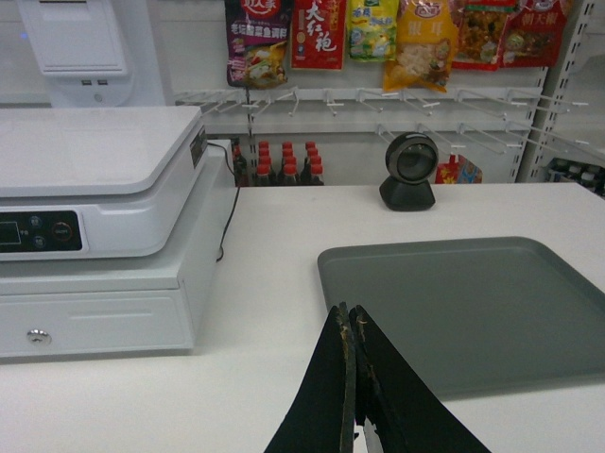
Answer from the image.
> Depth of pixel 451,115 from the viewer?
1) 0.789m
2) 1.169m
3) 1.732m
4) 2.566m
2) 1.169m
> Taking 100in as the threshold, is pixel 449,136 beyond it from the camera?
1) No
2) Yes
1) No
